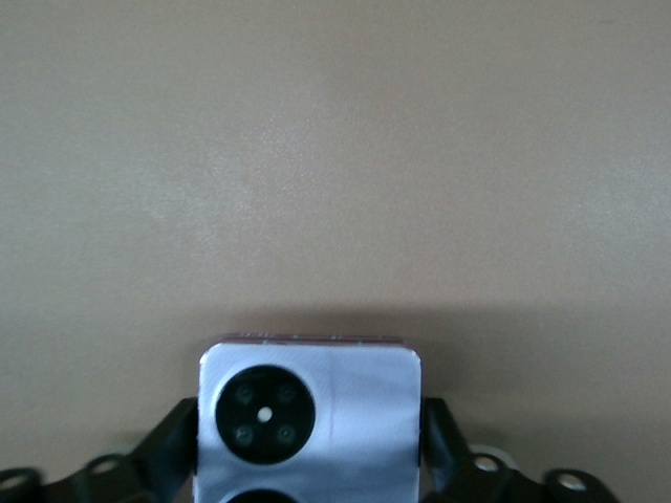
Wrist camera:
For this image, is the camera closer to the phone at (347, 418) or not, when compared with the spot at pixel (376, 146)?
Yep
